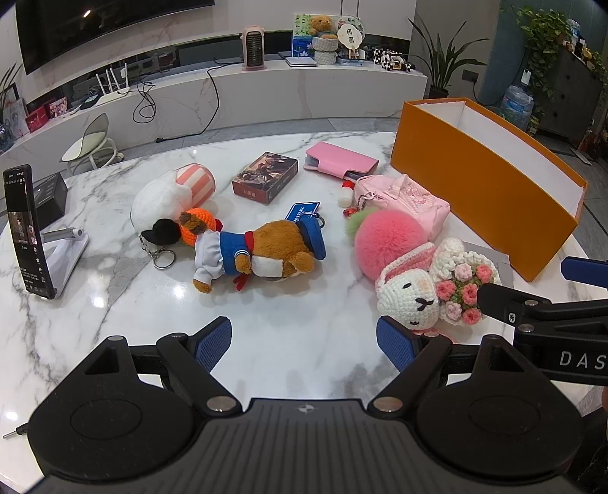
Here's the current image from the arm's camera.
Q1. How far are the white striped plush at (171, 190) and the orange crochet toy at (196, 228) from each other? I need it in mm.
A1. 70 millimeters

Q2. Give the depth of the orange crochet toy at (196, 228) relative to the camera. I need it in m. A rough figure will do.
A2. 0.25 meters

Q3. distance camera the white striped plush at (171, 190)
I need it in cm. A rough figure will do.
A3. 28 centimeters

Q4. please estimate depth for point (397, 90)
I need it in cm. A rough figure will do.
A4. 139 centimeters

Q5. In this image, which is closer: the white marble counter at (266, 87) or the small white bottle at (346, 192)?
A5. the small white bottle

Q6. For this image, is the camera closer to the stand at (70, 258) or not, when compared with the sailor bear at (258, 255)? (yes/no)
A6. no

